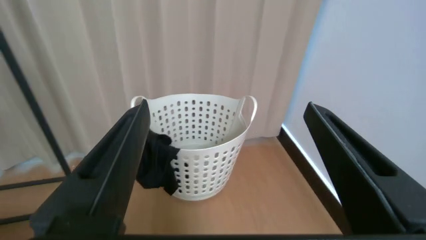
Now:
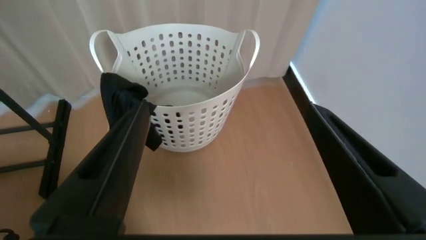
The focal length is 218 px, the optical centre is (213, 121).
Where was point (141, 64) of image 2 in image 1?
[161, 124]
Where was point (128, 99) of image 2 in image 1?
[158, 144]
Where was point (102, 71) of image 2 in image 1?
hidden
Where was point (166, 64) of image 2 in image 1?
[180, 125]
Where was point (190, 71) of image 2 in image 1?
[199, 132]
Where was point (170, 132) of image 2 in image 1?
[187, 176]
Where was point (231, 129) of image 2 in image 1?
[237, 180]
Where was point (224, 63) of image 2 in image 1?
[229, 123]
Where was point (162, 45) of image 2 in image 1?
[179, 109]
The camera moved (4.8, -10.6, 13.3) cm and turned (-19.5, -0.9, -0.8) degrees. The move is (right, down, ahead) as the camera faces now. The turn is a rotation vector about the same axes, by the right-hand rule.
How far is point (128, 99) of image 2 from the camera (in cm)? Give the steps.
In image 1: (158, 144)
Lens distortion: small
Without the rotation = (158, 144) rotated by (19.5, 0.9, 0.8) degrees = (161, 68)
Disparity in x = 161 - 128 = 33 px
Pixels from centre = 161 - 213 = -52 px
Depth = (focal length × move right - pixels from centre × move ahead) / disparity = (218 × 4.8 - (-52) × 13.3) / 33 = (1046.4 - (-691.6)) / 33 = 1738 / 33 = 52.7 cm
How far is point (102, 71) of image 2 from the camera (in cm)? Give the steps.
In image 1: hidden, so can't triangulate
Estimated depth ≈ 54.5 cm
